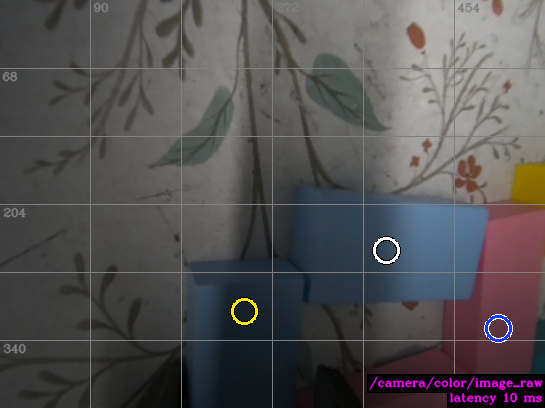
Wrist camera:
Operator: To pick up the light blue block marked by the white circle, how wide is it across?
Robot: 3.0 centimetres.
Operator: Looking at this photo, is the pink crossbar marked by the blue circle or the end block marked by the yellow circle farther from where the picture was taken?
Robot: The pink crossbar.
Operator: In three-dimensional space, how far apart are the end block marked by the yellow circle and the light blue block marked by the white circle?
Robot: 4.4 centimetres.
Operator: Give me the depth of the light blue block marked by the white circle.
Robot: 9.5 centimetres.
